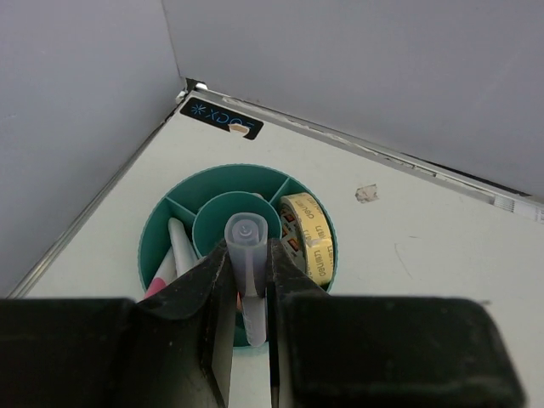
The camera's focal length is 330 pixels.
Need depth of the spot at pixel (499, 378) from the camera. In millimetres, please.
Approximately 30 mm.
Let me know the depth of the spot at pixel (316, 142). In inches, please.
Approximately 16.7 in.
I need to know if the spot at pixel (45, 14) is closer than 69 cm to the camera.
Yes.
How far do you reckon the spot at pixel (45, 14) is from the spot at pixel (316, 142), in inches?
Approximately 11.8 in.
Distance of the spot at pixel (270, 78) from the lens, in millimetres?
Approximately 433 mm.
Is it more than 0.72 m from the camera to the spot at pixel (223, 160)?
No.
